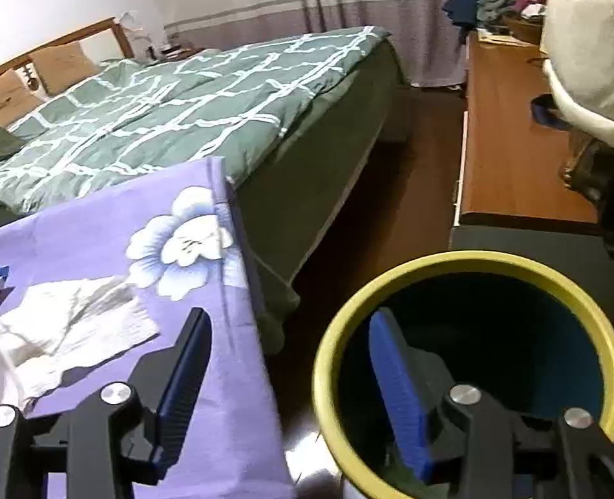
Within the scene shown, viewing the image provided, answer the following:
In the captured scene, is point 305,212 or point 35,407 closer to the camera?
point 35,407

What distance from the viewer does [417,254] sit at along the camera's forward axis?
4.669 ft

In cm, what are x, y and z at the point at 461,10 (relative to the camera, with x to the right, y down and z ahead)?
(87.5, -129.2, 178.0)

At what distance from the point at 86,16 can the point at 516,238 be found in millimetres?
3197

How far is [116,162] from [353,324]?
0.930m

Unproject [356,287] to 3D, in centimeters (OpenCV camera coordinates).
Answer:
(16.8, 13.1, 134.5)

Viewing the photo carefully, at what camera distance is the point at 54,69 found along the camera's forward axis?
6.681 feet

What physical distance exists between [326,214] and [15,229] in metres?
0.922

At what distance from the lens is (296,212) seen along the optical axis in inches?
41.29

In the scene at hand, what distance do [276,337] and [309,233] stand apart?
0.346 metres

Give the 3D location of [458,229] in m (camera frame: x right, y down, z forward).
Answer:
(0.240, -0.028, 0.596)

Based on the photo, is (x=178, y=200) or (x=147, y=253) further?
(x=178, y=200)

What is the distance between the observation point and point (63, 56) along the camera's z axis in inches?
81.86

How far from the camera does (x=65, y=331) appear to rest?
10.56 inches

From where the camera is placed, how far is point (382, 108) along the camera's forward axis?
1733 millimetres

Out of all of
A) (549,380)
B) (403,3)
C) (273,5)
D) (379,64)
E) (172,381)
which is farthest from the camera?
(273,5)

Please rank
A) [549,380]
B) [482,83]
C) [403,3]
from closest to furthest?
[549,380]
[482,83]
[403,3]

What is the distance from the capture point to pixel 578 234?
0.509 m

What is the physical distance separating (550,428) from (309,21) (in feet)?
10.334

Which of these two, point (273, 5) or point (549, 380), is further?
point (273, 5)

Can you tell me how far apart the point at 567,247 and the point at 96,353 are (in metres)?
0.628

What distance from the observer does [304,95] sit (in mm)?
1166

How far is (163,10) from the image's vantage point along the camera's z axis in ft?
9.699
